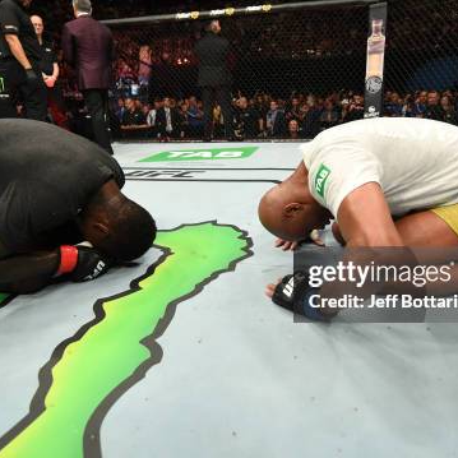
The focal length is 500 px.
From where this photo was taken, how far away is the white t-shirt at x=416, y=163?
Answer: 1.51 m
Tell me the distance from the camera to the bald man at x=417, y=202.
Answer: 1.57 m
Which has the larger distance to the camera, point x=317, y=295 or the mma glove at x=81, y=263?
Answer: The mma glove at x=81, y=263
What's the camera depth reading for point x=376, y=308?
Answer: 1.45 m
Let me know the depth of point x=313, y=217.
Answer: 1.66 m
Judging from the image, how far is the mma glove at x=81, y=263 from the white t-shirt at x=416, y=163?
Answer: 1.19 m
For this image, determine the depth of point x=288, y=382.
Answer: 1.22 m
